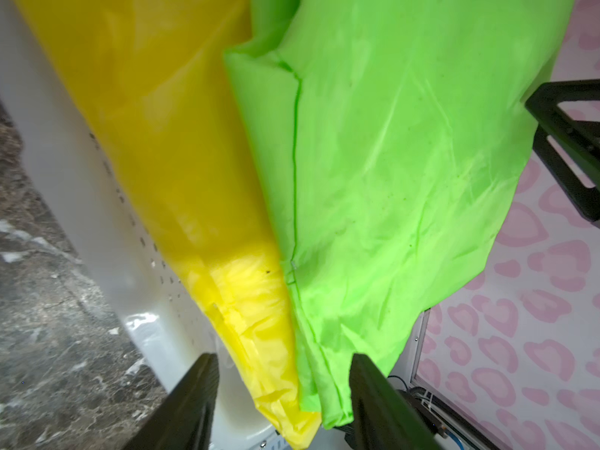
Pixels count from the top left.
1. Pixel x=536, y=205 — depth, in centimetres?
I'd say 44 cm.
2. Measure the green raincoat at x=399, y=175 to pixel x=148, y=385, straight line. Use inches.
Looks like 11 in.
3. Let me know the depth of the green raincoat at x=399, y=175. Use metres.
The camera is 0.12 m from the green raincoat at x=399, y=175.
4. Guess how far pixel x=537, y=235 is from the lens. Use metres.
0.45 m, roughly.
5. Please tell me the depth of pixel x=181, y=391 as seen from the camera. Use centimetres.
The camera is 7 cm from pixel x=181, y=391.
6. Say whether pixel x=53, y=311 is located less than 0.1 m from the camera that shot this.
No.
